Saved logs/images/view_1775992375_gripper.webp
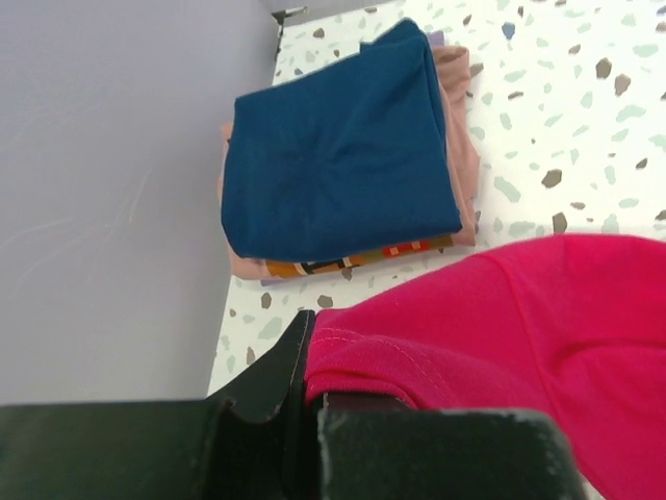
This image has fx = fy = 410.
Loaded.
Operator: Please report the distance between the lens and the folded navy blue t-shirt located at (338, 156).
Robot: About 359 millimeters.
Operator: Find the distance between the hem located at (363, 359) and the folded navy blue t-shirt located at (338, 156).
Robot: About 285 millimeters.
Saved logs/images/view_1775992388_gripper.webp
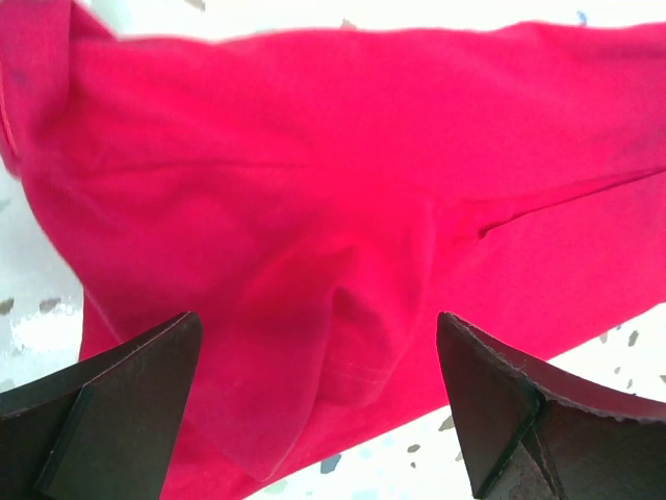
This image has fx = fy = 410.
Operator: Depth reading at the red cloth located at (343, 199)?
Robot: About 202 millimeters.
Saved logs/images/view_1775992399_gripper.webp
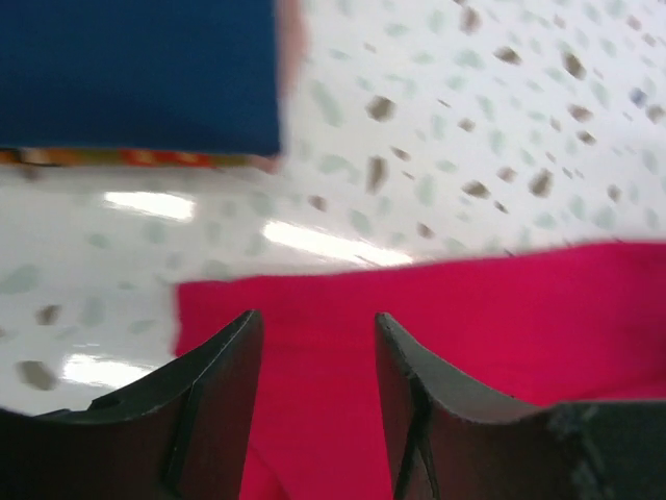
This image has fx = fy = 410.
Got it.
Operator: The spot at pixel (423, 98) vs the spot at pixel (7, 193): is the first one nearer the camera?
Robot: No.
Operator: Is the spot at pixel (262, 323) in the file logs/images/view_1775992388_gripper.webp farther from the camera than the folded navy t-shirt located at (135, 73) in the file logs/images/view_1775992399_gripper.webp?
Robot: Yes.
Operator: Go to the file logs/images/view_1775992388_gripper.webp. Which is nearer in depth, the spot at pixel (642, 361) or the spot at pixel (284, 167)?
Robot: The spot at pixel (284, 167).
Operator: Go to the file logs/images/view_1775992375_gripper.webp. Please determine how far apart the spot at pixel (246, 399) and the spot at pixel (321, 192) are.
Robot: About 296 millimeters.
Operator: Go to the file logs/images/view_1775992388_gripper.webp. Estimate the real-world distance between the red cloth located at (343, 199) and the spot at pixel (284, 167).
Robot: About 36 millimeters.
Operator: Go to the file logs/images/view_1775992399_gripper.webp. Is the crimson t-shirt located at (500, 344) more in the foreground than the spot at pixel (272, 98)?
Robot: No.
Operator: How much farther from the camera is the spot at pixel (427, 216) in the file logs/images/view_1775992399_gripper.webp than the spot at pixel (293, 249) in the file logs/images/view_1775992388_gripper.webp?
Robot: 89 millimeters.
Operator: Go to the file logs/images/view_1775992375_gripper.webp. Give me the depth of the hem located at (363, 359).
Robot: About 97 millimeters.
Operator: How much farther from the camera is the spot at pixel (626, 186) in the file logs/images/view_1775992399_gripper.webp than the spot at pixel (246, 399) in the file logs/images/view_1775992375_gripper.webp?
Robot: 263 millimeters.
